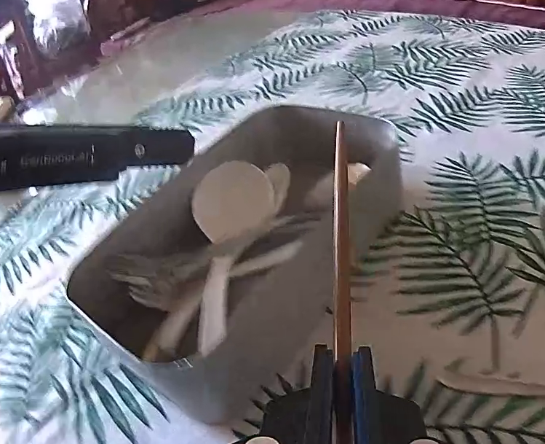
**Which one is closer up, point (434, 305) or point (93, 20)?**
point (434, 305)

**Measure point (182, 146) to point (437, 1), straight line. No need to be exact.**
about 1.10 m

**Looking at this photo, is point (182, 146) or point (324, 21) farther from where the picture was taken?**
point (324, 21)

